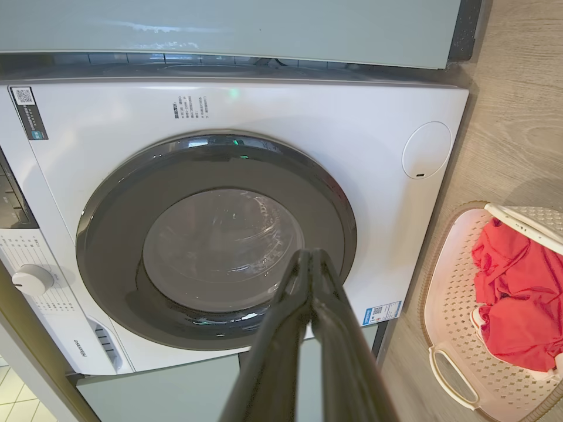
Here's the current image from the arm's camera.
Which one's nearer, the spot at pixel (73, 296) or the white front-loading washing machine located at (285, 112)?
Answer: the white front-loading washing machine located at (285, 112)
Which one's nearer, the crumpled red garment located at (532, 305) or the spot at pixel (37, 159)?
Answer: the crumpled red garment located at (532, 305)
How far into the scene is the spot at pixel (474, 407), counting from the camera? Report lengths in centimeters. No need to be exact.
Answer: 39 cm
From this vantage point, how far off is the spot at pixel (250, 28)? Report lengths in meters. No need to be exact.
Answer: 0.40 m
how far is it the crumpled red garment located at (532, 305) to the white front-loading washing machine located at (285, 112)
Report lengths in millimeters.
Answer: 445 mm
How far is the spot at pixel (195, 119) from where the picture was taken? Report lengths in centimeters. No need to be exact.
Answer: 43 cm
